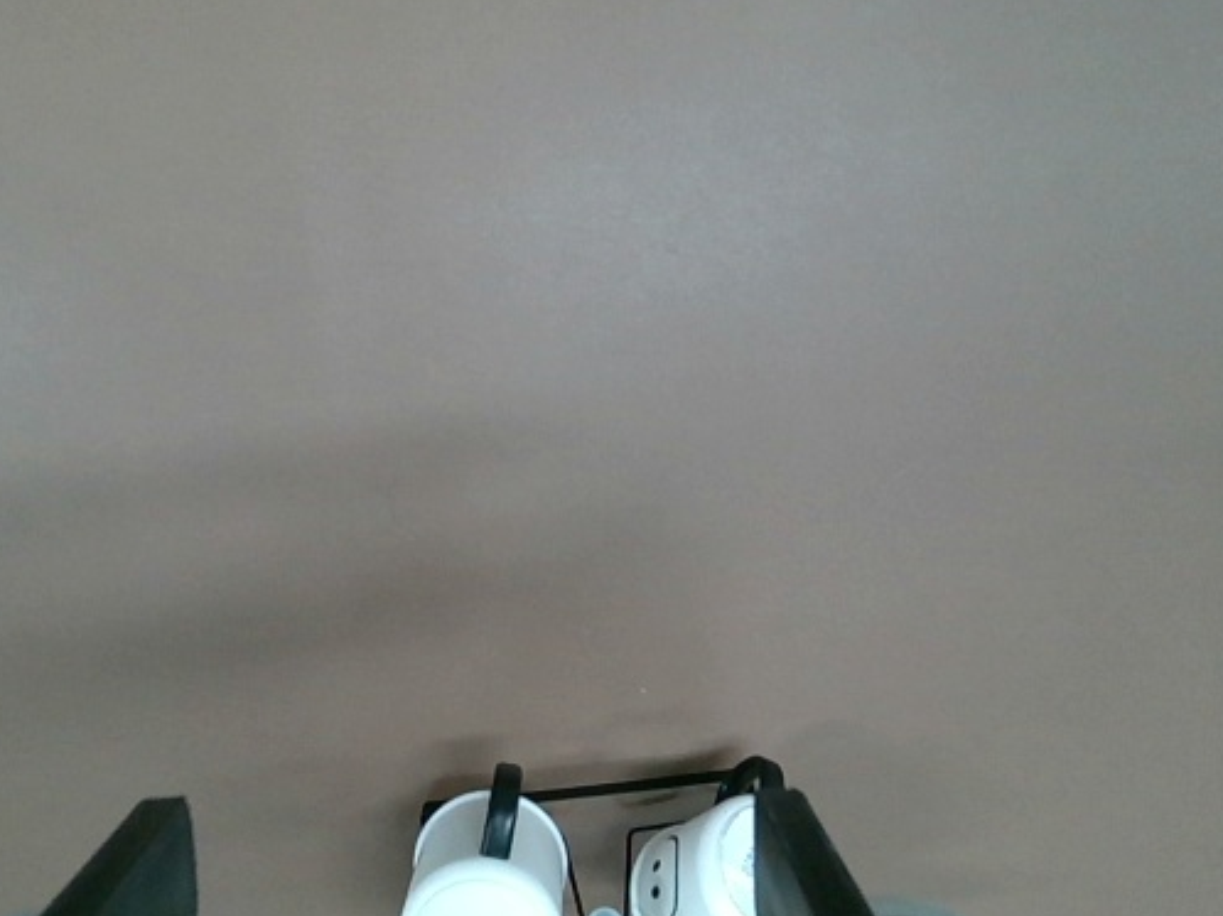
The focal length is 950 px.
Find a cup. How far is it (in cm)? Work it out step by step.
Pixel: (487, 895)
Opposite edges: (412, 887), (564, 893)
Size in the image = √((564 − 412)² + (893 − 887)²) = 152 px
Actual size ≈ 8.4 cm
Depth = focal length × actual size / size in the image = 950 × 8.4 / 152 = 52.5 cm
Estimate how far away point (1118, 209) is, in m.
0.57
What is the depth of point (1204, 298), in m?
0.58
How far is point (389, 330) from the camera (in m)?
0.59
